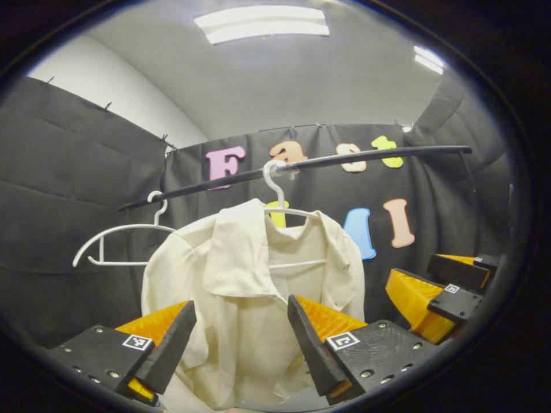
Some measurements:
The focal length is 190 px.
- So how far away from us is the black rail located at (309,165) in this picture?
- 33.1 cm
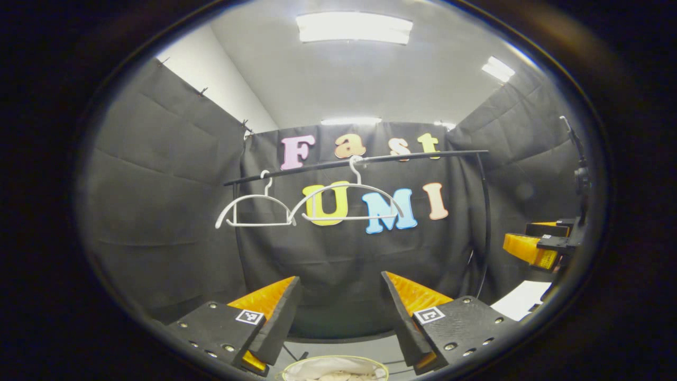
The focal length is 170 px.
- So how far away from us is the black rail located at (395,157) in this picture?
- 50.6 cm
